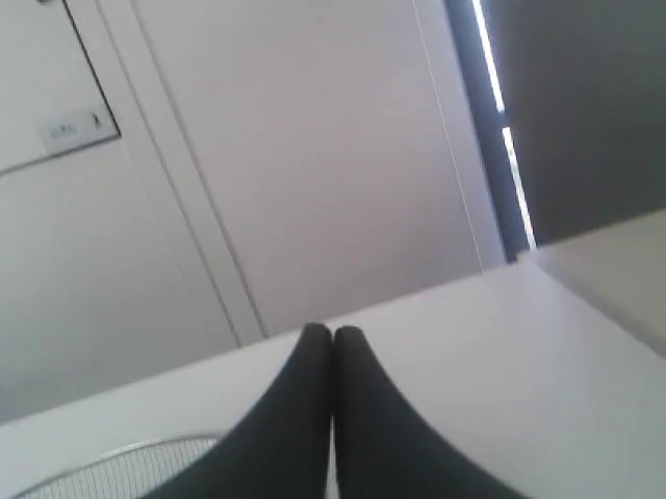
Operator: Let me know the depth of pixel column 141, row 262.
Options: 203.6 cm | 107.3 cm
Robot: 107.3 cm
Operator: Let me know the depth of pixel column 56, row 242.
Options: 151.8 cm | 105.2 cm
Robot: 105.2 cm
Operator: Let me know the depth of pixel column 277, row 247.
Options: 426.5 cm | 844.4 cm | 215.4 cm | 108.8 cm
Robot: 108.8 cm
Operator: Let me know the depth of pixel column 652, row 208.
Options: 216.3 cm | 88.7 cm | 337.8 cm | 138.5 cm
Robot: 88.7 cm
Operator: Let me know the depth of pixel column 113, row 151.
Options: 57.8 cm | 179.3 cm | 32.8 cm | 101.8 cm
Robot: 101.8 cm
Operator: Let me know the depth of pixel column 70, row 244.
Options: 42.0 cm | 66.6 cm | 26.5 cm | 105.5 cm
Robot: 105.5 cm
